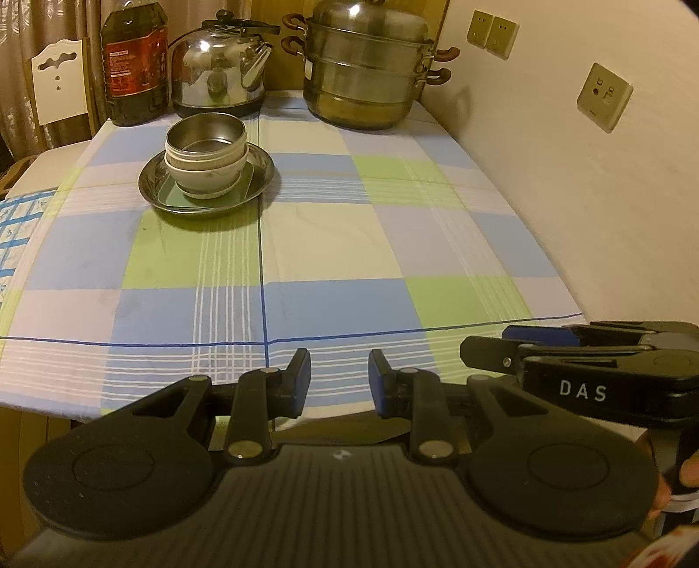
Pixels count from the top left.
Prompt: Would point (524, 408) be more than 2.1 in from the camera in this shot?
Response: yes

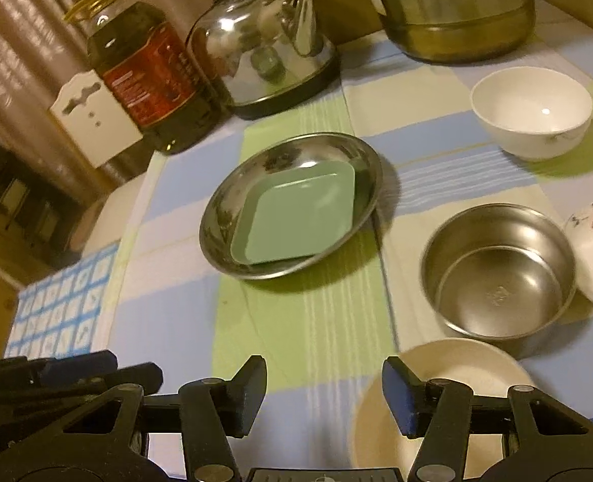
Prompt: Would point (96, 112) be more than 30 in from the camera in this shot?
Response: yes

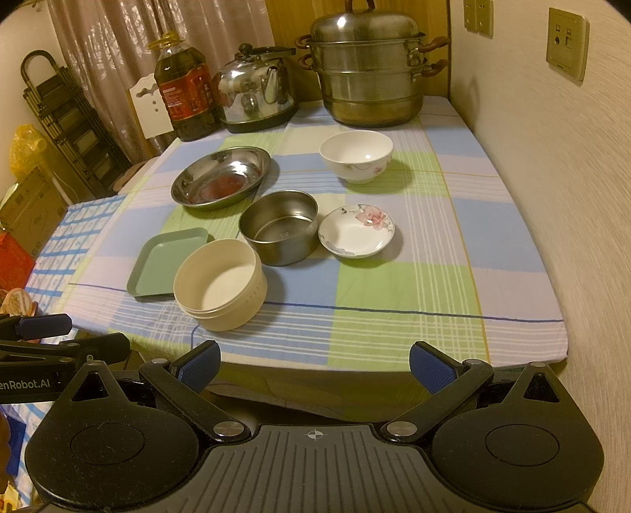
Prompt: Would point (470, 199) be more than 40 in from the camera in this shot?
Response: no

